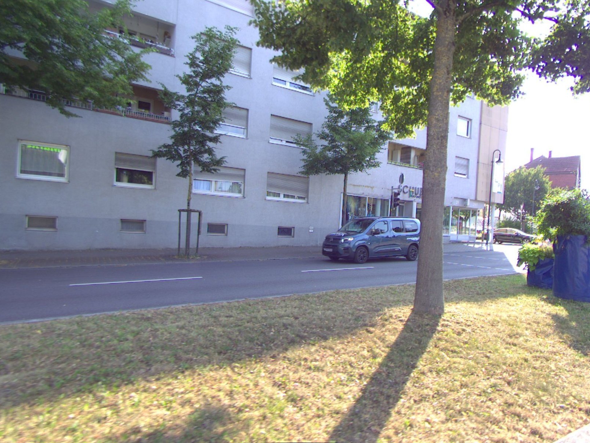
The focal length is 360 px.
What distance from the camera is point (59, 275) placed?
29.2ft

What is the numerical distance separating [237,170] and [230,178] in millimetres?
519

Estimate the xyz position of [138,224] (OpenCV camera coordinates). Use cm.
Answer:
(-657, 11, 1535)

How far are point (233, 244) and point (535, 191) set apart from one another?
137ft

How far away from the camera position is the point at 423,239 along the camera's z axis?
5.14m

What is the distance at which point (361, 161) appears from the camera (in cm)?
1846

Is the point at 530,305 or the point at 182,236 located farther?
the point at 182,236

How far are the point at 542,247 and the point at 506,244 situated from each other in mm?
20426

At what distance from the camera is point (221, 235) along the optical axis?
17.0 metres

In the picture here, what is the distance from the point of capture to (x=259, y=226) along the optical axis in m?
18.0

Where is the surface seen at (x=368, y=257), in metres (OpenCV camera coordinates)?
(2.89, 1.35, 14.19)

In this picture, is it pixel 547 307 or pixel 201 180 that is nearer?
pixel 547 307

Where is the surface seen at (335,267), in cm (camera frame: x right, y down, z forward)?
(131, 141, 1161)

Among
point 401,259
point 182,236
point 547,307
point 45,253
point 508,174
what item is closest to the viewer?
point 547,307

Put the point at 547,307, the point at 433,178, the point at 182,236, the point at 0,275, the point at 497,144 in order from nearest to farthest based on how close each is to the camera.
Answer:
the point at 433,178 < the point at 547,307 < the point at 0,275 < the point at 182,236 < the point at 497,144

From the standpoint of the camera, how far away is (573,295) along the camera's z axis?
22.1 feet

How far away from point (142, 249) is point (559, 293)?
1366cm

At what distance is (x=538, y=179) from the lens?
43.6 metres

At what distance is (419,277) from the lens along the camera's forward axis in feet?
17.1

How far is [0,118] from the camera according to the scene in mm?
12805

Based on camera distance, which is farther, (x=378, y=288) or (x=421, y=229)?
(x=378, y=288)

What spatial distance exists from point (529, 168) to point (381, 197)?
114 feet

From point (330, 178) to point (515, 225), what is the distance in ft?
128
